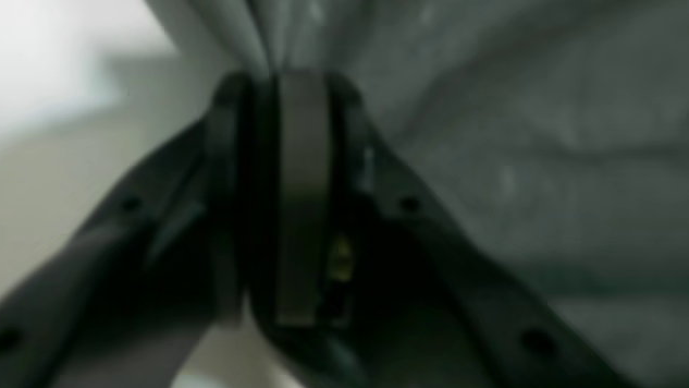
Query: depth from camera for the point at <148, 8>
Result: ~11.6 cm
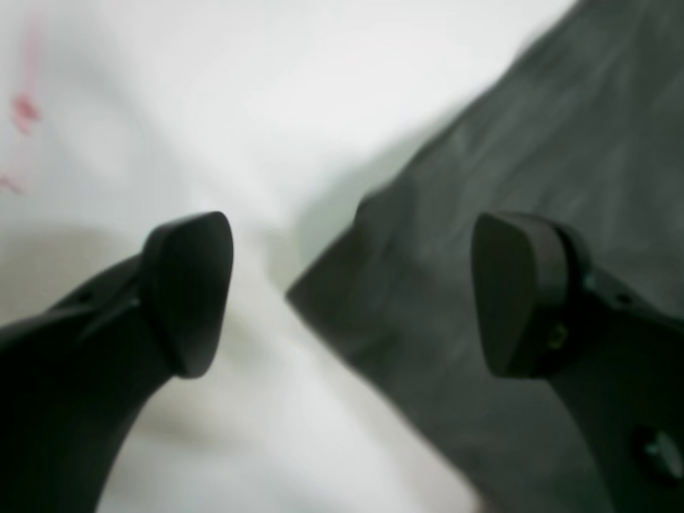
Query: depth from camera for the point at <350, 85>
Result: ~17.1 cm
